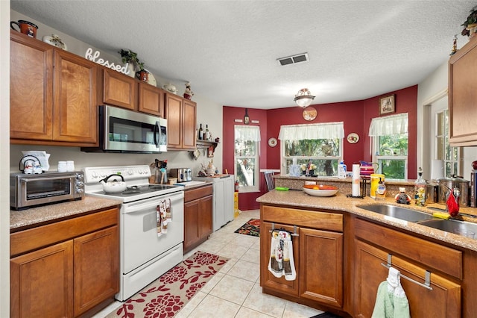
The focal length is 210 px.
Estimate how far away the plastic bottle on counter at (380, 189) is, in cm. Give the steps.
Endpoints: (381, 178), (377, 198)
Physical size: about 19.4 cm
Size in pixels = sqrt((381 - 377)^2 + (198 - 178)^2) = 20 px
Depth = focal length * physical size / size in pixels = 210 * 19.4 / 20 = 203.7 cm
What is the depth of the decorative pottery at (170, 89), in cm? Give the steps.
Endpoints: (162, 85), (177, 91)
Physical size: about 22.6 cm
Size in pixels = sqrt((177 - 162)^2 + (91 - 85)^2) = 16 px
Depth = focal length * physical size / size in pixels = 210 * 22.6 / 16 = 296.6 cm
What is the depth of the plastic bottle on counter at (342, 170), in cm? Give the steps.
Endpoints: (341, 161), (341, 178)
Physical size: about 20.5 cm
Size in pixels = 178 - 161 = 17 px
Depth = focal length * physical size / size in pixels = 210 * 20.5 / 17 = 253.2 cm
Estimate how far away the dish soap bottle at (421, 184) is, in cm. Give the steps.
Endpoints: (420, 167), (420, 205)
Physical size: about 32.6 cm
Size in pixels = 205 - 167 = 38 px
Depth = focal length * physical size / size in pixels = 210 * 32.6 / 38 = 180.2 cm
